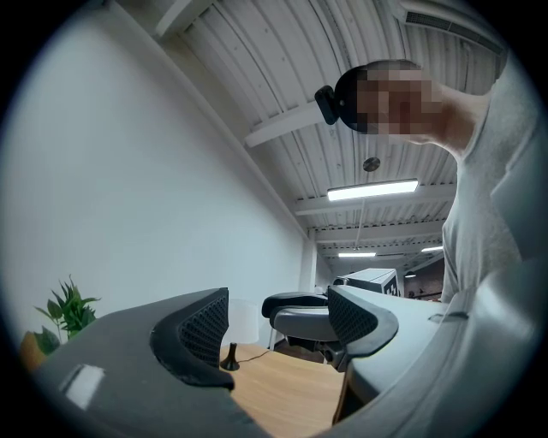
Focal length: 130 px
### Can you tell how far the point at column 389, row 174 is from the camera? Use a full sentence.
The camera sees the point at column 389, row 174 at a depth of 149 centimetres.

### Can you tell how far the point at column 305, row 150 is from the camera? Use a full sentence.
The point at column 305, row 150 is at a depth of 154 centimetres.

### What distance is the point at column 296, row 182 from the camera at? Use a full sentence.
The estimated depth of the point at column 296, row 182 from the camera is 208 centimetres.

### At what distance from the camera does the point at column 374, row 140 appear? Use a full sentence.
The camera's distance to the point at column 374, row 140 comes out to 118 centimetres.

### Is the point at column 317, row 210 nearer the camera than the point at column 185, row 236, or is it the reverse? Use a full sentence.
Comparing the point at column 317, row 210 and the point at column 185, row 236, the smaller distance from the camera belongs to the point at column 185, row 236.

